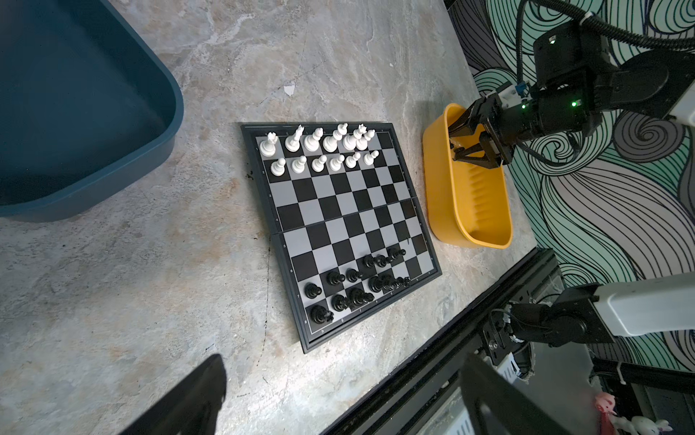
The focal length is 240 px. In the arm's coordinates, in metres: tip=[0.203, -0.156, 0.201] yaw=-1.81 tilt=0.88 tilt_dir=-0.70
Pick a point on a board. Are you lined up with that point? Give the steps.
Board: at (344, 215)
Where the gripper would land if lowered straight down: (251, 326)
Error right in the picture ≈ 0.100 m
Error up in the picture ≈ 0.125 m
Picture right, in the arm's axes = (cos(yaw), sin(yaw)) = (cos(-1.81), sin(-1.81)) = (-0.237, -0.972)
Picture up, in the arm's axes = (-sin(yaw), cos(yaw)) = (0.972, -0.237)
Move = error right × picture right + error up × picture up = 0.100 × (-0.237, -0.972) + 0.125 × (0.972, -0.237) = (0.098, -0.127) m
Target = tip + move = (0.203, -0.156) + (0.098, -0.127) = (0.301, -0.283) m
Length of the move = √(0.098² + (-0.127)²) = 0.160 m
Lined up (within 0.02 m)? 0.160 ≥ 0.02, so no
